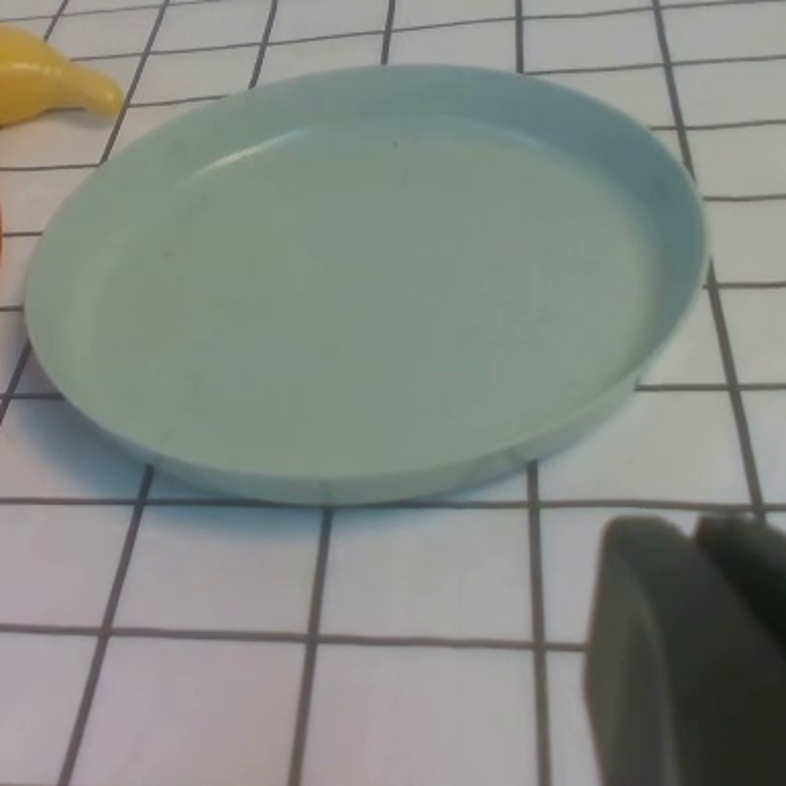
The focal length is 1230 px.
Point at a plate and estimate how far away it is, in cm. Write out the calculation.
Position in the image: (363, 284)
Opposite edges: (29, 334), (706, 237)
Span in the image = sqrt((706 - 29)**2 + (334 - 237)**2) = 684 px
Real span ~ 18.8 cm
Depth = focal length * real span / span in the image = 1230 * 18.8 / 684 = 33.8 cm
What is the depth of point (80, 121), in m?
0.48
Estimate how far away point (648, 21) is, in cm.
45.7
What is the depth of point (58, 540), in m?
0.32
